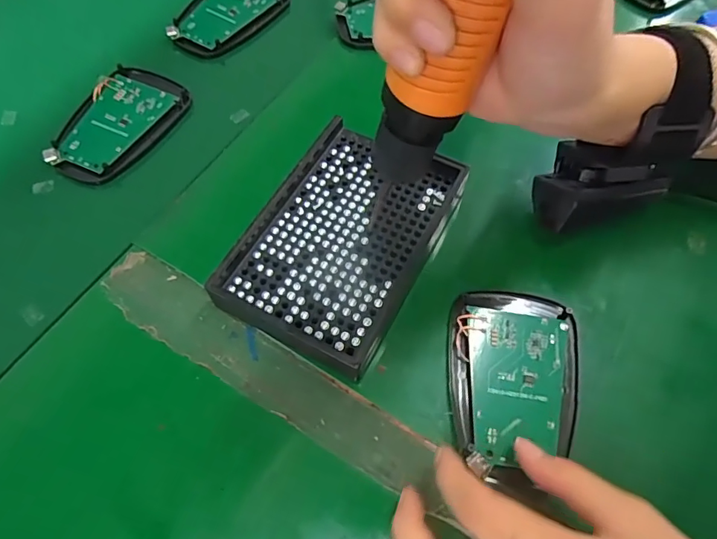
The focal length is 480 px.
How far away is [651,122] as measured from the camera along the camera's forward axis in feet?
0.688

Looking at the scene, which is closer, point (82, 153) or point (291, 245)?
point (291, 245)

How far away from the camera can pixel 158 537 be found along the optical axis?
215mm

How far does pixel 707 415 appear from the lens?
235 mm

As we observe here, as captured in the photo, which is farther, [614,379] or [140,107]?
[140,107]

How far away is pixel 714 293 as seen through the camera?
26.9cm

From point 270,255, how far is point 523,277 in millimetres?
151

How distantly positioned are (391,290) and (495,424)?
8.3cm

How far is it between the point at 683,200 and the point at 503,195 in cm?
10.6

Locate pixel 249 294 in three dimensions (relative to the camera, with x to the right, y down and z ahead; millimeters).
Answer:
(-57, 13, 254)

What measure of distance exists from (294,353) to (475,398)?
0.095 meters

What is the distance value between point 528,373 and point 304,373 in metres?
0.113

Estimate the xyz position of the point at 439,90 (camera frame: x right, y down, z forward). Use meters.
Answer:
(0.029, -0.063, 0.170)

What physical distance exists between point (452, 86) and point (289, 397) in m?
0.163

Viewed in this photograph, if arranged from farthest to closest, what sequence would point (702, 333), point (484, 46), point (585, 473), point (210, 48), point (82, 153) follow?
point (210, 48) → point (82, 153) → point (702, 333) → point (585, 473) → point (484, 46)

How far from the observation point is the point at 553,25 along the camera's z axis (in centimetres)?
13.5

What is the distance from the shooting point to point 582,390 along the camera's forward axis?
245 millimetres

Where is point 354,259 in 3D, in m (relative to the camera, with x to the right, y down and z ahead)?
(-0.002, -0.005, 0.263)

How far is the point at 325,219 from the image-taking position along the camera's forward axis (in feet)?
0.905

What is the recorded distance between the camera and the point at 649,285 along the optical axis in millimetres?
272

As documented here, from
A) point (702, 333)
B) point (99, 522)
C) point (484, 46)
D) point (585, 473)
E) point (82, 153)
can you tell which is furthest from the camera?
point (82, 153)

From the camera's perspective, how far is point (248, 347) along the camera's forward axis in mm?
257

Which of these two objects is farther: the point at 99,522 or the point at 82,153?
the point at 82,153
